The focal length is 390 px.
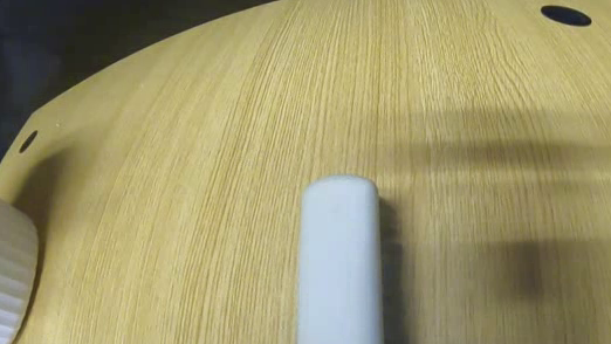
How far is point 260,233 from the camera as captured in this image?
0.231 meters

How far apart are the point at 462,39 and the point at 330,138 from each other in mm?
170

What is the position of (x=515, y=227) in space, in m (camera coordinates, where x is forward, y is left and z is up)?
(0.179, -0.114, -0.029)

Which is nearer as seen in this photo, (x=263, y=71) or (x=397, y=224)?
(x=397, y=224)

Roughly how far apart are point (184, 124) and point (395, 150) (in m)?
0.202

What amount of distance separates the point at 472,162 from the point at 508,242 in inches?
2.51

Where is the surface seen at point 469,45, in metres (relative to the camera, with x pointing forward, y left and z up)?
(0.295, -0.134, 0.138)

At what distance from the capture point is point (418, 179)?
8.60 inches

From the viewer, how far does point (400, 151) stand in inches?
9.31

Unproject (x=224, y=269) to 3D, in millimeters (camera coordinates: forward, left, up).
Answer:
(223, 52, -66)

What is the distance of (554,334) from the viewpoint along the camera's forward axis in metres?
0.136

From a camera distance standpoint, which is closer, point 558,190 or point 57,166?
point 558,190

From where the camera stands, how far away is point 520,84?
0.248 m

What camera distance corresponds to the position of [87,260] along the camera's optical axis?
28.1 cm

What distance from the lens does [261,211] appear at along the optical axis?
242 millimetres

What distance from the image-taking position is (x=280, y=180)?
253 millimetres

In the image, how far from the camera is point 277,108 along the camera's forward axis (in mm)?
305

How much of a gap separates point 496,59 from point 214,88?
0.257 meters

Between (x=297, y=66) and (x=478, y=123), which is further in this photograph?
(x=297, y=66)

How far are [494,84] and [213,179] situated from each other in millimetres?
223

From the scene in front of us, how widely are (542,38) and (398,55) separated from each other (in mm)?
140

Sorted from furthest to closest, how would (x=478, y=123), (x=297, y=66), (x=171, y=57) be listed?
1. (x=171, y=57)
2. (x=297, y=66)
3. (x=478, y=123)

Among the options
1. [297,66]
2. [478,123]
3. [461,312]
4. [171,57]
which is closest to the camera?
[461,312]
